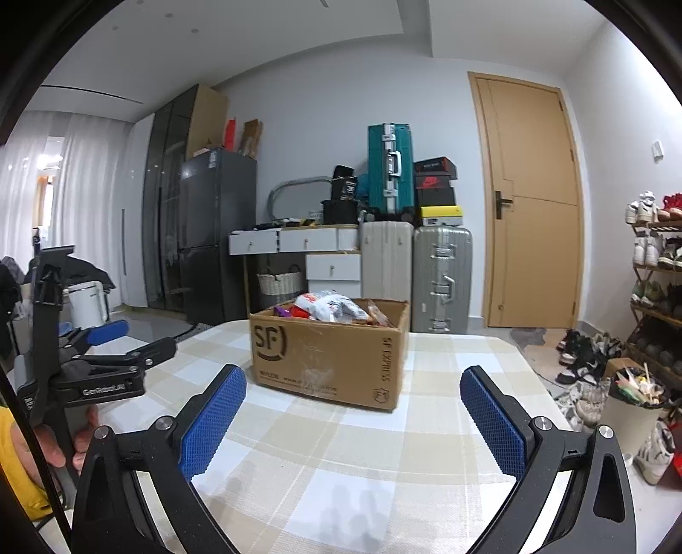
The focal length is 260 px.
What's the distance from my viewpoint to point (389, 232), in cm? 160.7 centimetres
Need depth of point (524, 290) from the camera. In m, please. 2.034 metres
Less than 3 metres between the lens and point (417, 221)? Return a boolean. true
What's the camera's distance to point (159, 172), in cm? 219.3 centimetres
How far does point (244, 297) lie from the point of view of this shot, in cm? 231.2 centimetres
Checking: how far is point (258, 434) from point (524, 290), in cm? 246.5 centimetres
